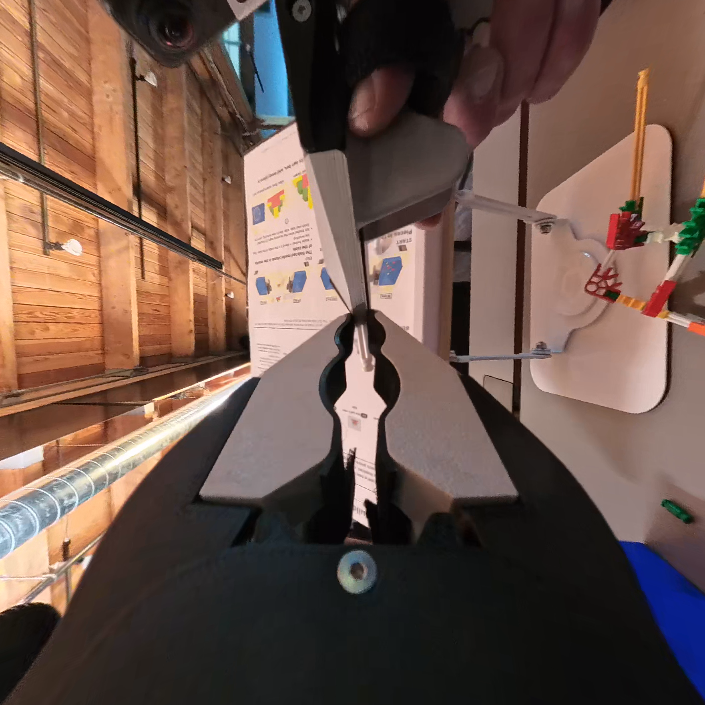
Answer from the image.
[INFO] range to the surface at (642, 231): 20.6 cm
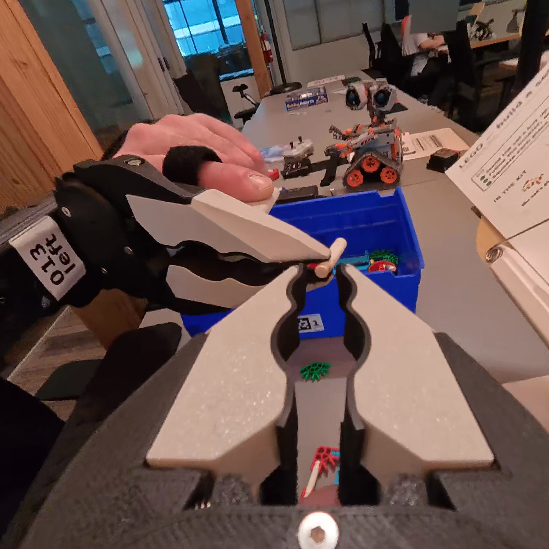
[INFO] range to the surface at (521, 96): 28.2 cm
